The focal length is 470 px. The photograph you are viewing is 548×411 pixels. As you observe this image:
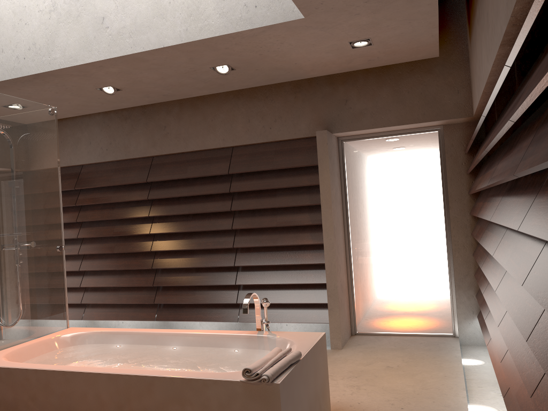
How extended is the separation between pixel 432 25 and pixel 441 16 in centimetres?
110

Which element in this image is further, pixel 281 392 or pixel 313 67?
pixel 313 67

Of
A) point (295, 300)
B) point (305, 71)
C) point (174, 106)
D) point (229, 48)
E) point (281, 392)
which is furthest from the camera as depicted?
point (174, 106)

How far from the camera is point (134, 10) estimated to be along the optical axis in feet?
11.4

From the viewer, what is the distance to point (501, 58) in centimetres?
251

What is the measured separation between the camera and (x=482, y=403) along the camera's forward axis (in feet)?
10.2

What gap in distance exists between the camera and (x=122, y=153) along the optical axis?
5.37 m

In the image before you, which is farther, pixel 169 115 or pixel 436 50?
pixel 169 115

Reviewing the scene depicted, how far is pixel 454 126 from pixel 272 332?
2691 mm

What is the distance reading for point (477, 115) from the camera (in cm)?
412

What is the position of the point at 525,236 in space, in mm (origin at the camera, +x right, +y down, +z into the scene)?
(1042, 127, 1964)

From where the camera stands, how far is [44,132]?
3549 mm

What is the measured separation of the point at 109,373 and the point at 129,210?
3.08m

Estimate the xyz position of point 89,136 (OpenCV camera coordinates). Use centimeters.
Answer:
(-215, -80, 553)

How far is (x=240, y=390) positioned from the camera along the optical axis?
219 cm

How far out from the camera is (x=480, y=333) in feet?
14.3

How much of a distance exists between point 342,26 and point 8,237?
2.66 m

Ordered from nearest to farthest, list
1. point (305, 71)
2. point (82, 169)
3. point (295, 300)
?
point (305, 71) → point (295, 300) → point (82, 169)

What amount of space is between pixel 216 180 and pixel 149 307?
1.62m

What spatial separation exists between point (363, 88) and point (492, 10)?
2040 mm

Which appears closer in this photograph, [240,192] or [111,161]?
[240,192]

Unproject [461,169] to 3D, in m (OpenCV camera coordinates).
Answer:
(1.74, -0.34, 4.43)

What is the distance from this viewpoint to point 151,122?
5.24m
